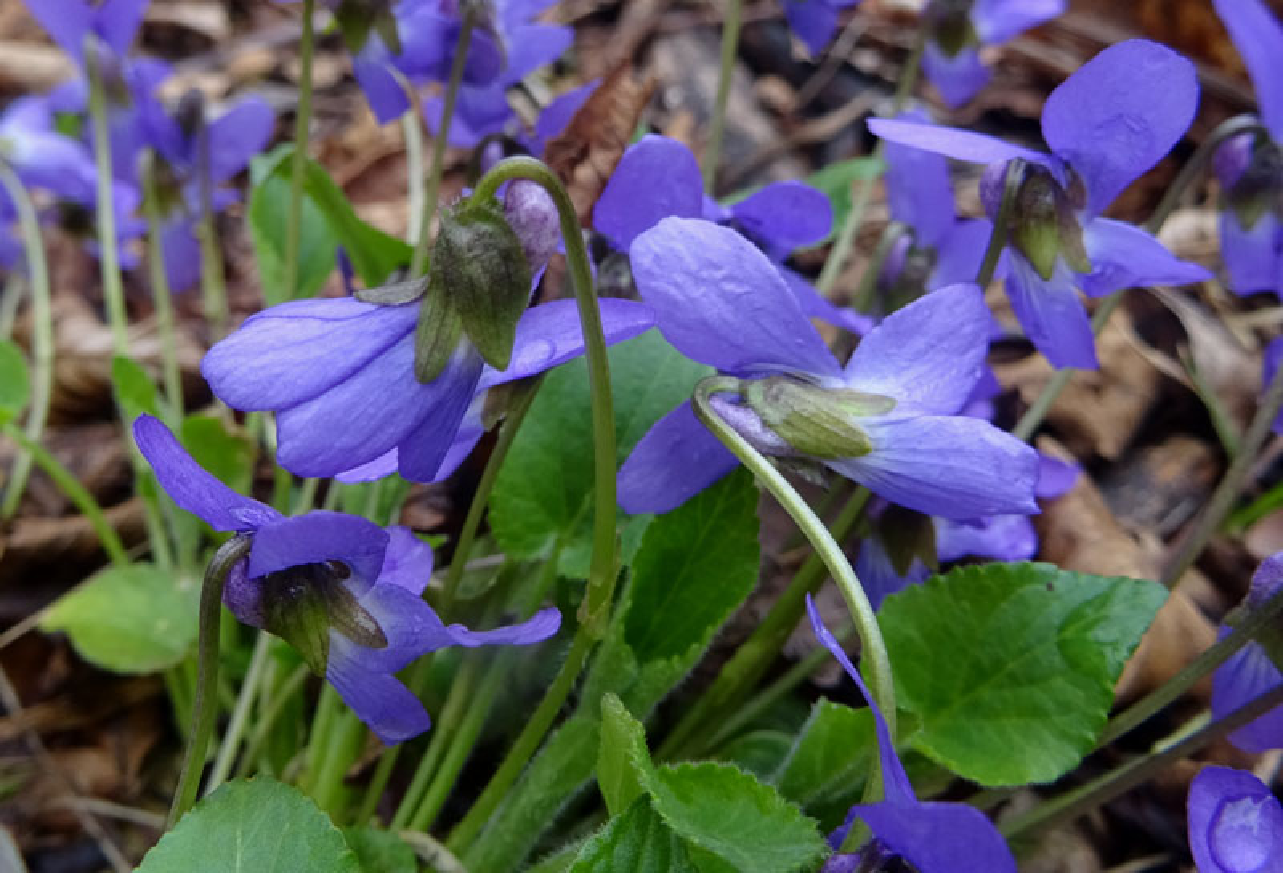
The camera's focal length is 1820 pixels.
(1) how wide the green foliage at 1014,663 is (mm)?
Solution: About 13 millimetres, judging by the image.
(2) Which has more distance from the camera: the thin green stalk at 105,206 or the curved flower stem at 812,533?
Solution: I'd go with the thin green stalk.
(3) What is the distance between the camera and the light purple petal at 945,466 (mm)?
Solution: Around 92 millimetres.
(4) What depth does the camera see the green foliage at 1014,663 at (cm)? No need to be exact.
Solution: Around 10 centimetres.
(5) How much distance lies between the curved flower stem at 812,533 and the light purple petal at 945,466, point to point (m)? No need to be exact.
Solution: Just about 0.01 metres.
